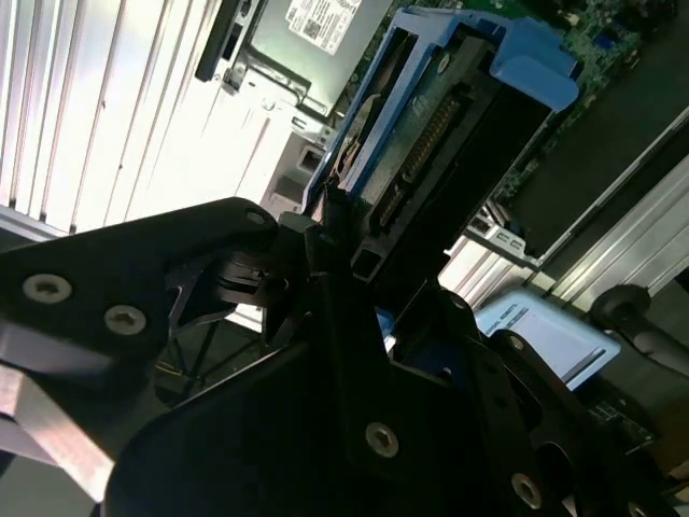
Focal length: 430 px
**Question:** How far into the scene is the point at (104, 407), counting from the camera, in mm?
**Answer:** 64 mm.

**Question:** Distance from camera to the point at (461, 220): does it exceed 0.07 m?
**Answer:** Yes.

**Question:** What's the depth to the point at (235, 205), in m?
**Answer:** 0.111 m.

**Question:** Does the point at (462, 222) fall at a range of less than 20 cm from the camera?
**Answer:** Yes.

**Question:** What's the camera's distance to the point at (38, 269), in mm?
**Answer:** 68 mm.

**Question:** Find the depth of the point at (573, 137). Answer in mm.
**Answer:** 463 mm.

